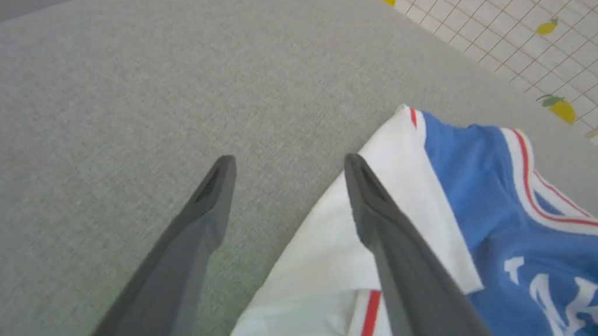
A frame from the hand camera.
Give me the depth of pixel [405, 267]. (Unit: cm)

6.8

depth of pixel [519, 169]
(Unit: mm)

211

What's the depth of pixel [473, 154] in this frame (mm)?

204

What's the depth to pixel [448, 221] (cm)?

16.0

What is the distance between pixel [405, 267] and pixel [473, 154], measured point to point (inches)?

6.7

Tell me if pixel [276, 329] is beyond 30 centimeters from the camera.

no

